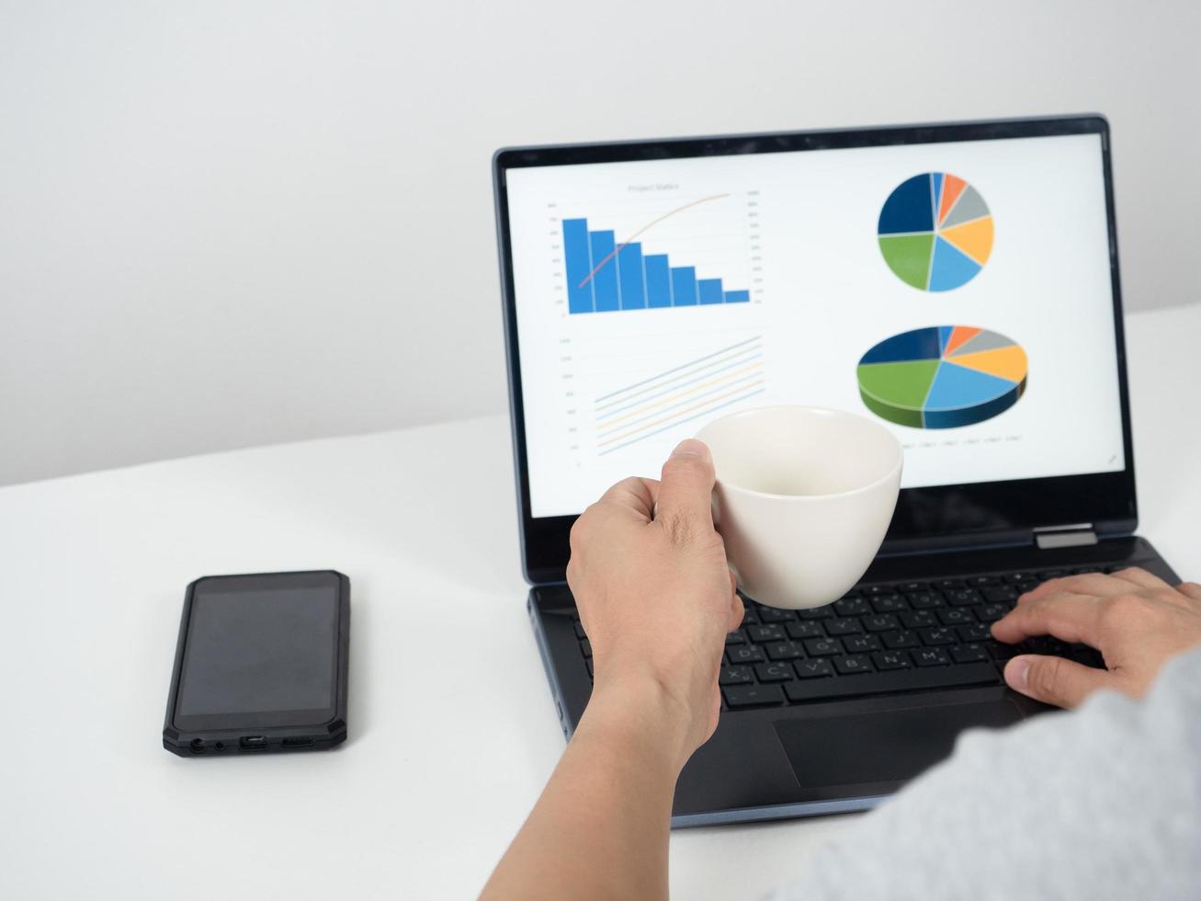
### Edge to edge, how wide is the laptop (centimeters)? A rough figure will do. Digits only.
33

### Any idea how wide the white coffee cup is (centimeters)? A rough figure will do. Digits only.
8

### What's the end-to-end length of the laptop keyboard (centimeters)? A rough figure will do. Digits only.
26

